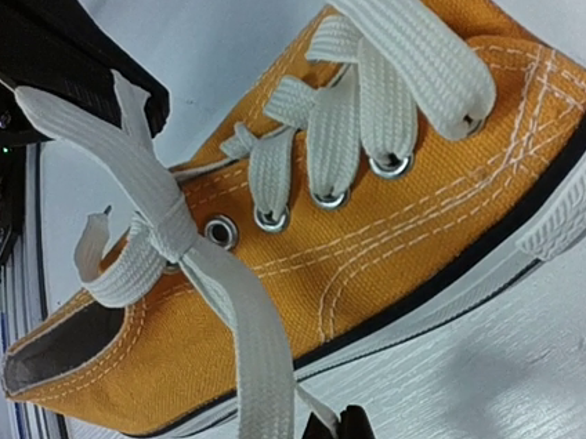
<question>Along the viewing direction, how far away is pixel (268, 312)? [metres] Number only.</question>
<answer>0.090</answer>
<question>Between pixel (158, 152) and pixel (451, 387), what's closest to the camera?</question>
<answer>pixel (451, 387)</answer>
<question>What's the z-distance of pixel (123, 144) from the camera? [metres] Number only.</question>
<answer>0.105</answer>
<question>Give me the range from the camera to pixel (389, 257). [metres] Number only.</question>
<answer>0.098</answer>
<question>distance from camera to pixel (424, 229)? [metres] Number only.</question>
<answer>0.093</answer>
<question>distance camera pixel (140, 258)
[metres] Number only.</question>
<answer>0.104</answer>
<question>From pixel (158, 152), how far is pixel (451, 387)? [metres] Number only.</question>
<answer>0.189</answer>
